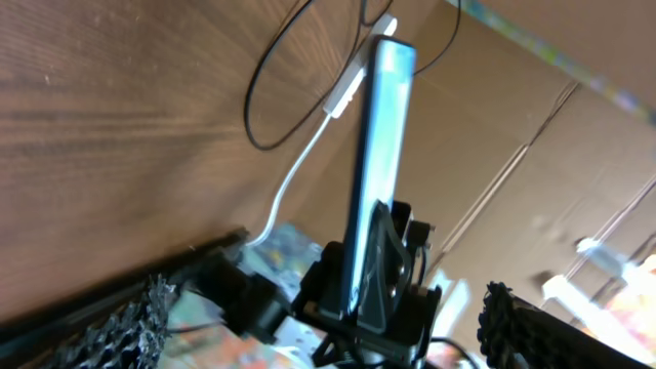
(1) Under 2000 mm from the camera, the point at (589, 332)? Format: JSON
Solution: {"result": true}
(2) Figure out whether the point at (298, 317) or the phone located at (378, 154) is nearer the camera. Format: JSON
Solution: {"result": "phone located at (378, 154)"}
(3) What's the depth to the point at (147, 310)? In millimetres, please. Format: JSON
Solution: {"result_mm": 84}
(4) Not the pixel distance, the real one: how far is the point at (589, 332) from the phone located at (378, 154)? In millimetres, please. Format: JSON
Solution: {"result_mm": 1099}
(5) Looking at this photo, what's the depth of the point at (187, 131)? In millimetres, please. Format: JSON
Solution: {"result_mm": 314}
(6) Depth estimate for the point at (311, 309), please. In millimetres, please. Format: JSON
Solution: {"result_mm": 245}
